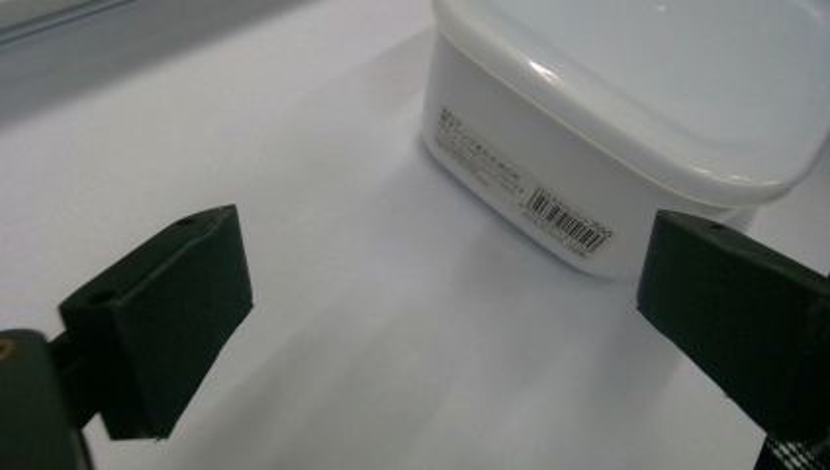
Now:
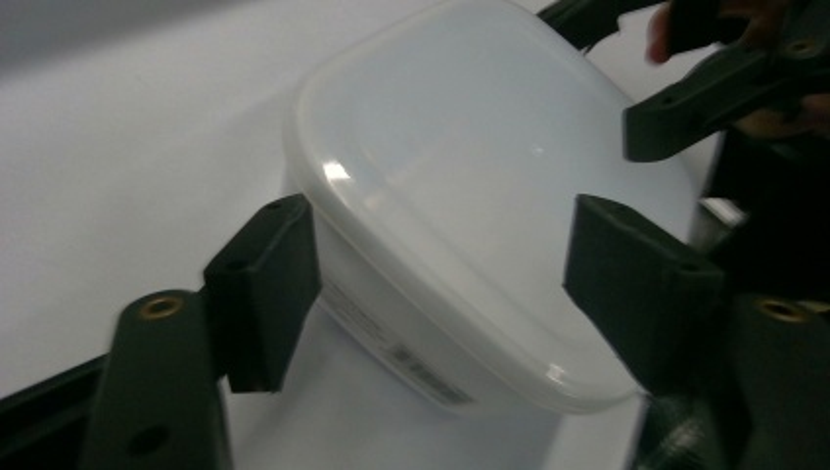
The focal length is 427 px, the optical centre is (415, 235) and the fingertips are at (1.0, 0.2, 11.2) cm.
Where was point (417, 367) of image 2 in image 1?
[555, 211]
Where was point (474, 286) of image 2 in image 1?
[617, 101]
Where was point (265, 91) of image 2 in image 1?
[409, 32]
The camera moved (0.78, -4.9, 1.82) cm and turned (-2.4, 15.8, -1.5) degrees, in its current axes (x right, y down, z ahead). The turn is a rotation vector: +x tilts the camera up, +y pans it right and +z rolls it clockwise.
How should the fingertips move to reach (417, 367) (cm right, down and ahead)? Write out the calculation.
Same point in image 1: (555, 211)
Lens distortion: small
Corrected for the turn = (555, 211) rotated by (2.4, -15.8, 1.5) degrees = (434, 197)
Shift in y = 197 - 367 = -170 px
Pixels from centre = 197 - 235 = -38 px
Depth = (focal length × move down - pixels from centre × move ahead) / shift = (427 × (-4.9) - (-38) × 1.82) / (-170) = (-2092.3 - (-69.16)) / (-170) = -2023.14 / (-170) = 11.9 cm
Right of the camera = (x - centre x) × depth / focal length = (417 - 415) × 11.9 / 427 = 0.1 cm
Down from the camera = (y - centre y) × depth / focal length = (367 - 235) × 11.9 / 427 = 3.7 cm
Offset = (right, down, depth) - fingertips = (0.1, 3.7, 11.9) - (1.0, 0.2, 11.2) = (-0.9, 3.5, 0.7) cm
Is that point where the fingertips would close? no
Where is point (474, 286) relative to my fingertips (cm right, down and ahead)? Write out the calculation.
Same point in image 1: (617, 101)
Lens distortion: small
Corrected for the turn = (617, 101) rotated by (2.4, -15.8, 1.5) degrees = (492, 97)
Shift in y = 97 - 286 = -189 px
Pixels from centre = 97 - 235 = -138 px
Depth = (focal length × move down - pixels from centre × move ahead) / shift = (427 × (-4.9) - (-138) × 1.82) / (-189) = (-2092.3 - (-251.16)) / (-189) = -1841.14 / (-189) = 9.7 cm
Right of the camera = (x - centre x) × depth / focal length = (474 - 415) × 9.7 / 427 = 1.3 cm
Down from the camera = (y - centre y) × depth / focal length = (286 - 235) × 9.7 / 427 = 1.2 cm
Offset = (right, down, depth) - fingertips = (1.3, 1.2, 9.7) - (1.0, 0.2, 11.2) = (0.3, 1.0, -1.5) cm
Is that point where the fingertips would close? yes
